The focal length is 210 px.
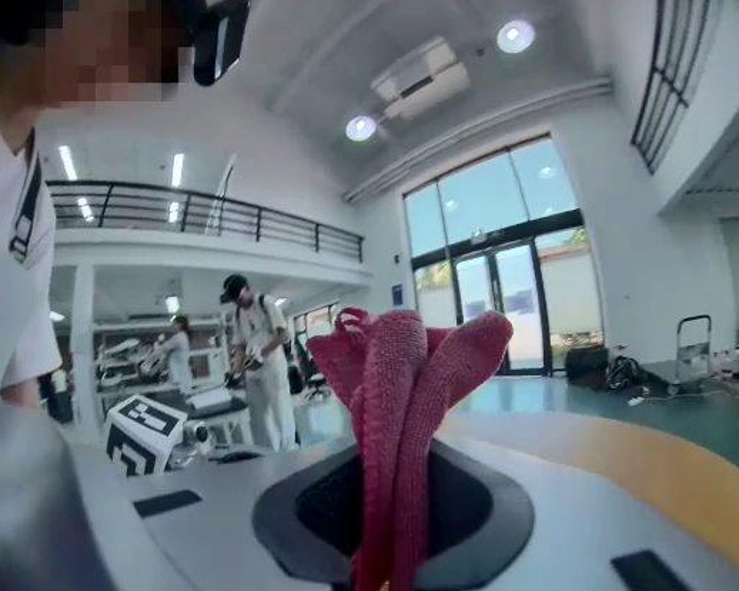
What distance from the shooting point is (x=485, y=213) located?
12.227ft

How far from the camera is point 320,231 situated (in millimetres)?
4528

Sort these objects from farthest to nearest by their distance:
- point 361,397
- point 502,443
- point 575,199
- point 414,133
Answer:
point 414,133, point 575,199, point 502,443, point 361,397

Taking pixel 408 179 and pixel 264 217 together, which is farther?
pixel 408 179

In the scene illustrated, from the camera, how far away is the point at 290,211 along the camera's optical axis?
4096mm

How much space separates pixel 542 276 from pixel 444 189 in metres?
2.71

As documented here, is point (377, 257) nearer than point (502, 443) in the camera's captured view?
No

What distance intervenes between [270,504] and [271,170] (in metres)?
4.99

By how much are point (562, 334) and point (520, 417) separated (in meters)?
3.59

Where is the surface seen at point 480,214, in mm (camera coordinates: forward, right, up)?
(3807, 2109, 1634)

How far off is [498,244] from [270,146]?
15.888 ft

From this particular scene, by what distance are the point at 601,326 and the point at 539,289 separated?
4.062 feet

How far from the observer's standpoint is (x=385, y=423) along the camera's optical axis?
2.91 inches

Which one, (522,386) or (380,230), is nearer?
(522,386)

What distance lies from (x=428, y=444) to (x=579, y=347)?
393.6 cm

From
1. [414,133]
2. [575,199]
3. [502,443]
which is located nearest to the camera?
[502,443]

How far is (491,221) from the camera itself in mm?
3656

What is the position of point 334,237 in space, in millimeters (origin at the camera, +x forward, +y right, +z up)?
(4772, -779, 1276)

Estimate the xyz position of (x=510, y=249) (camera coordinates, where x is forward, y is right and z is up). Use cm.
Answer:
(347.1, 255.3, 92.1)

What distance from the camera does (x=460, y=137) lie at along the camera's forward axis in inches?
142.30

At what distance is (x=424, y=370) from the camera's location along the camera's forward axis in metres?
0.09

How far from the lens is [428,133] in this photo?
12.761 feet

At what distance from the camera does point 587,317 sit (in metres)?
2.48
